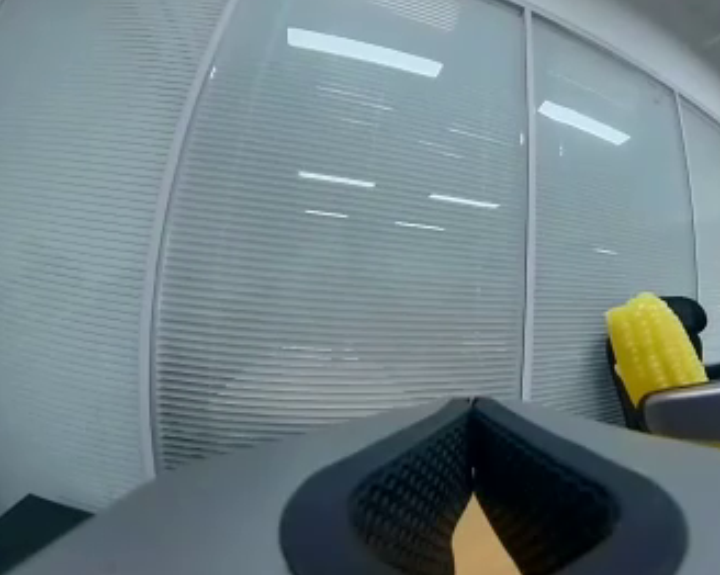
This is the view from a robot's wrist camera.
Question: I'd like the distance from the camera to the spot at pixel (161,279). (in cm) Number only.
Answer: 87.0

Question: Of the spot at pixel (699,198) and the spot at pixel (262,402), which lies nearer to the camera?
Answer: spot at pixel (262,402)

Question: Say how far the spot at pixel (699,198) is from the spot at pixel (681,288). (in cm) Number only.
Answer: 56.8

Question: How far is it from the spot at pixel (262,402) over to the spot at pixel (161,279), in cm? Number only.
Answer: 40.4

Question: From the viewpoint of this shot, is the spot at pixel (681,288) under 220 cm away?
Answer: yep

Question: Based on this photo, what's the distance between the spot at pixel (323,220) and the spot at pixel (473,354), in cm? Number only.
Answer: 57.9

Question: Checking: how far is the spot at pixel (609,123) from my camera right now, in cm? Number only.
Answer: 102.0

